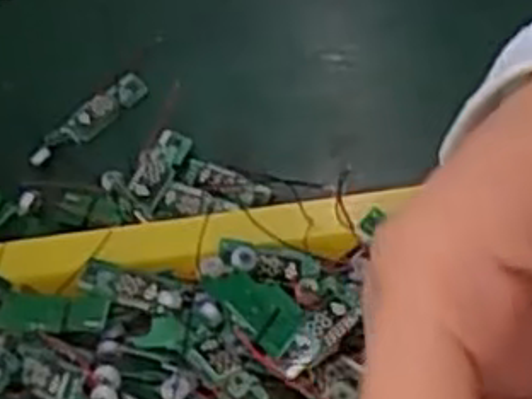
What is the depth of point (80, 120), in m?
0.412
